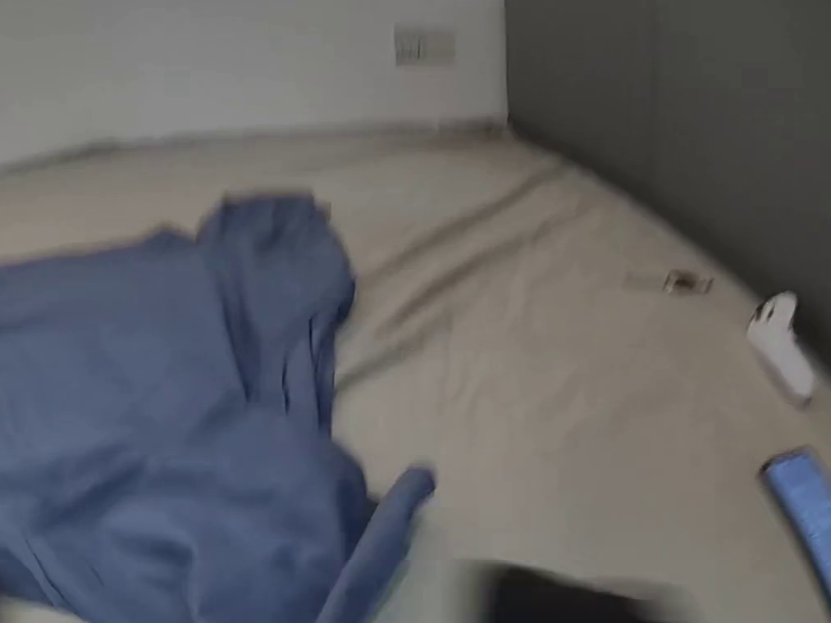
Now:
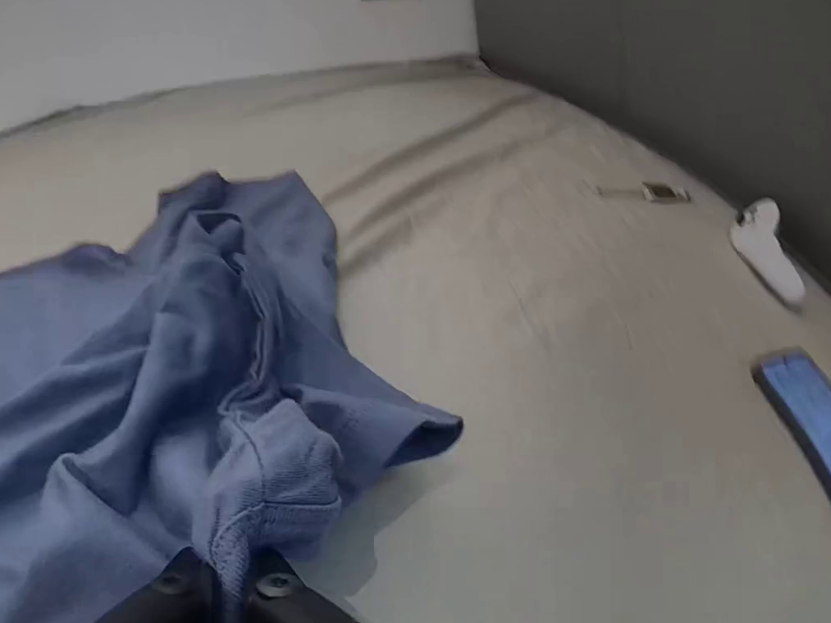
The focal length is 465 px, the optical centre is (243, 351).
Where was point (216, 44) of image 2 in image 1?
[252, 93]
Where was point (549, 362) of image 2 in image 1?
[571, 462]
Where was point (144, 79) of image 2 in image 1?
[178, 122]
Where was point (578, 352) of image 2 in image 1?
[599, 453]
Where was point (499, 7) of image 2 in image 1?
[530, 76]
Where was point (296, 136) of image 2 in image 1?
[332, 202]
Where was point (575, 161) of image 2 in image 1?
[601, 245]
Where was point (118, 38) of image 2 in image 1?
[155, 78]
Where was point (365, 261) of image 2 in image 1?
[403, 349]
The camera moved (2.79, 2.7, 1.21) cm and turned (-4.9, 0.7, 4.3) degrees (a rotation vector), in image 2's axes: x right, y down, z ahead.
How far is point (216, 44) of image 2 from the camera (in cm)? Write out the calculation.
In image 1: (252, 93)
Lens distortion: too large to triangulate
Depth by eye: about 117.4 cm
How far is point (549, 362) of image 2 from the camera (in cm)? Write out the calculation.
In image 1: (571, 462)
Lens distortion: too large to triangulate
Depth by eye: about 23.2 cm
